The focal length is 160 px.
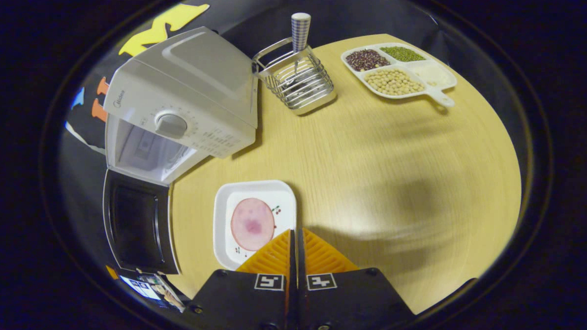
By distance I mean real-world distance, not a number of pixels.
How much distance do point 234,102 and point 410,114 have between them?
23.4 centimetres

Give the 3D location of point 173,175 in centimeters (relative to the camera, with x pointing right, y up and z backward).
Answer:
(-33.5, -3.0, -34.7)

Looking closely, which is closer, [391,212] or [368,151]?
[391,212]

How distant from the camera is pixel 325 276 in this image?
6.1 centimetres

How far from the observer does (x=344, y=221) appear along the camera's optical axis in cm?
14.0

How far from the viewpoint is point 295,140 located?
8.13 inches

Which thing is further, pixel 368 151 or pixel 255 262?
pixel 368 151

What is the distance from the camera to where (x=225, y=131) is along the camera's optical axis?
0.18 m

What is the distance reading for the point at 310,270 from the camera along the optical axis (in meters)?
0.08

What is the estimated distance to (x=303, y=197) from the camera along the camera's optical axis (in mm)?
172

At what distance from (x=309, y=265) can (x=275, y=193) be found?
112 mm

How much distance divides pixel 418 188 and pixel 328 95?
0.530 feet

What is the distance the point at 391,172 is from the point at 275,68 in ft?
0.54

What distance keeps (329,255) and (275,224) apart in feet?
0.29

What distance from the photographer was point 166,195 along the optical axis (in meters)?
0.37

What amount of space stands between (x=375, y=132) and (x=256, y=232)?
196 millimetres

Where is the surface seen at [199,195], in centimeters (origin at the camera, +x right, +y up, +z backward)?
(-20.2, -7.4, -28.8)

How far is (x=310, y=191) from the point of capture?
171mm

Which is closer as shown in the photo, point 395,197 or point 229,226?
point 395,197

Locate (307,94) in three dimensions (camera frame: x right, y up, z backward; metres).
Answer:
(0.019, 0.107, -0.191)

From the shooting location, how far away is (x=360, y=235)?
0.13 m

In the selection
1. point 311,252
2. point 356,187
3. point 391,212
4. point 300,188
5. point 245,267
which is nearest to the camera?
point 245,267

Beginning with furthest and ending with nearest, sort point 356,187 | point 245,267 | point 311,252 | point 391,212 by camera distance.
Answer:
point 356,187 > point 391,212 > point 311,252 > point 245,267
